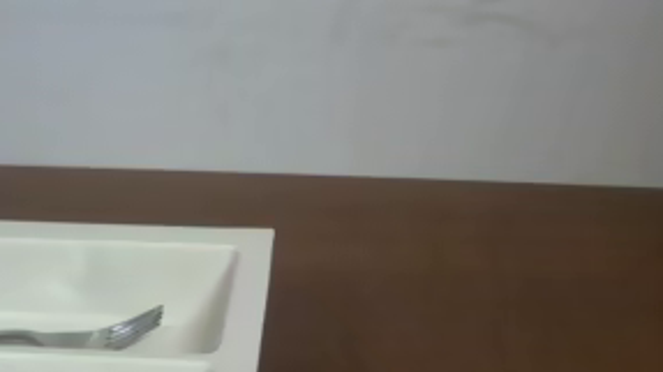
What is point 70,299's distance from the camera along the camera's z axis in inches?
16.53

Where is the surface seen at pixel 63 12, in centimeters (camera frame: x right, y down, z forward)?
(-20.6, -13.2, 58.1)

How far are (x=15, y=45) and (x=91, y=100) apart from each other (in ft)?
0.23

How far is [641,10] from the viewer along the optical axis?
0.58 metres

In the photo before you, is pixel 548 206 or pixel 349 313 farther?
pixel 548 206

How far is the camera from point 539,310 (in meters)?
0.46

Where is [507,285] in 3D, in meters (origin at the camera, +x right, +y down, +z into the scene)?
(0.112, 0.064, 0.483)

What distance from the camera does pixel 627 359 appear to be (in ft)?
1.37

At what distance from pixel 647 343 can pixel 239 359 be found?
0.25 metres

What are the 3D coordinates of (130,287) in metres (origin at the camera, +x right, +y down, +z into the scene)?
(-0.114, 0.058, 0.418)

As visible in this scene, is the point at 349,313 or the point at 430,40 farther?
the point at 430,40

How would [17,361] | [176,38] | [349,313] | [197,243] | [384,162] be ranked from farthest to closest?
[384,162], [176,38], [349,313], [197,243], [17,361]

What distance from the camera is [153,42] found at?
1.938ft

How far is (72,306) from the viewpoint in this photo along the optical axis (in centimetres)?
42.1

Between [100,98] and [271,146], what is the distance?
14.3 cm

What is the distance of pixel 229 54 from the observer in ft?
1.95

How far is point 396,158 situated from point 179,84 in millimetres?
186

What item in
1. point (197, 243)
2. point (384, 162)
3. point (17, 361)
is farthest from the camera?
point (384, 162)

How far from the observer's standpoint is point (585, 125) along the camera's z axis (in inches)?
24.39

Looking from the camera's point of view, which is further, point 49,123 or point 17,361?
point 49,123

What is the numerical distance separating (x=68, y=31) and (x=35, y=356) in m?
0.34

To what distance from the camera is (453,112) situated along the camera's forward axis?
2.017ft

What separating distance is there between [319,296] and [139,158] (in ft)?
0.81
